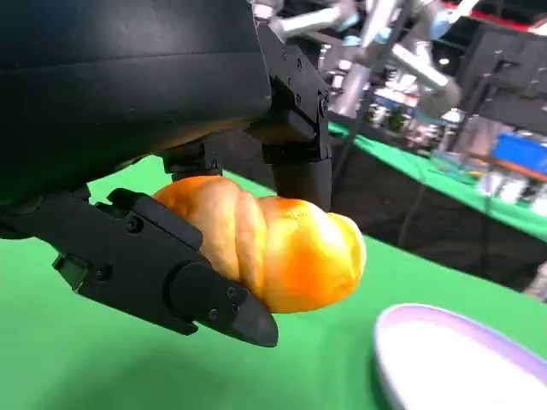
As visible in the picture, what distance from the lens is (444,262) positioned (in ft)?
3.134

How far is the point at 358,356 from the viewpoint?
0.825 feet

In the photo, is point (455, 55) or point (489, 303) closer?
point (489, 303)

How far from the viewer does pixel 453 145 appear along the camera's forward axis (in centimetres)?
228.1

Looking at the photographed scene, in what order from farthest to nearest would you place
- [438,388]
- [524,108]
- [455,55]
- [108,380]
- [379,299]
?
[455,55]
[524,108]
[379,299]
[438,388]
[108,380]

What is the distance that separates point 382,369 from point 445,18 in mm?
1831

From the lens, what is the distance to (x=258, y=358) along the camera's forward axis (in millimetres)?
219

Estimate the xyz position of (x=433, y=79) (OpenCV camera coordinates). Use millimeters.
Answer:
(669, -551, 1436)

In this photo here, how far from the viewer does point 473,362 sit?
288 mm

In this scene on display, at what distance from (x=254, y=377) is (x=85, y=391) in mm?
90

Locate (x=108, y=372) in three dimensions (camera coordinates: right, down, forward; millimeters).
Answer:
(-89, 87, 174)

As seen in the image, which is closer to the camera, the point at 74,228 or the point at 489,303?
the point at 74,228

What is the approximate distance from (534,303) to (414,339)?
12.81 inches

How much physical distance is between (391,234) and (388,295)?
2.118ft

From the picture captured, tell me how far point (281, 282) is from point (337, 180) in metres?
0.887

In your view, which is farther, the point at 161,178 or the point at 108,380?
the point at 161,178

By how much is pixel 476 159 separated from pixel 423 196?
0.501 metres

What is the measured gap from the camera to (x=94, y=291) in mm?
77

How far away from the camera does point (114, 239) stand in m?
0.079

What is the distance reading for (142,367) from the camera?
184 millimetres

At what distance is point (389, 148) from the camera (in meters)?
1.087

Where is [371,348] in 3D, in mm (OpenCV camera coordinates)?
(74, 113, 267)

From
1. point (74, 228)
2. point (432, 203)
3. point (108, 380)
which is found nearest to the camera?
point (74, 228)
